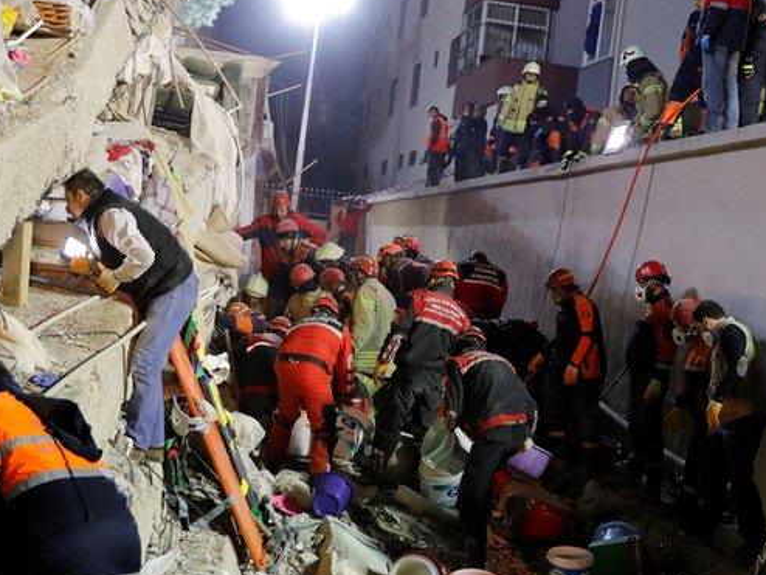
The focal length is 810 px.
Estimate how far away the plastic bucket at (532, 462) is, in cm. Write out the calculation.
Endpoints: (510, 458), (543, 474)
Physical size ≈ 30.8 cm
Size in pixels = √((543 − 510)² + (474 − 458)²) = 37 px
Depth = focal length × physical size ÷ size in pixels = 810 × 30.8 ÷ 37 = 674.3 cm
